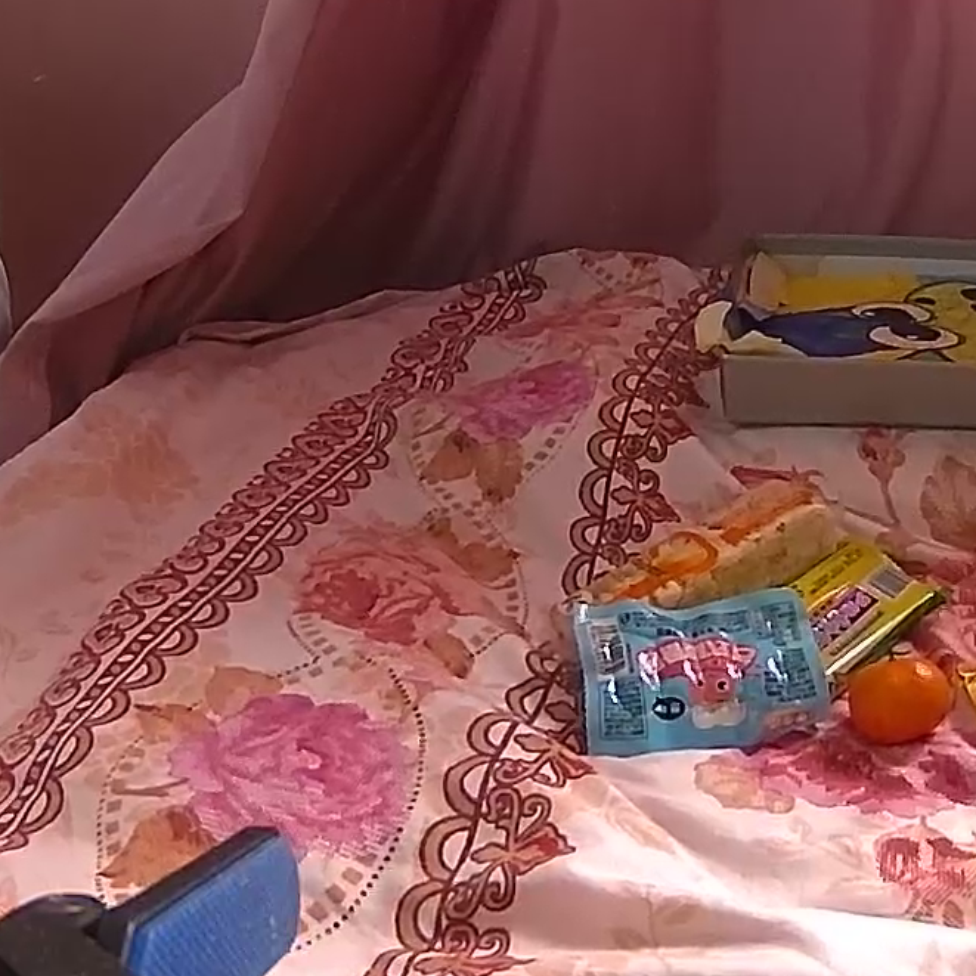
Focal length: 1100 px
The answer for where the grey snack box at [768, 392] is vertically in the image relative to the blue snack packet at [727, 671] is up.
to get centred horizontally in the frame, the blue snack packet needs to go left.
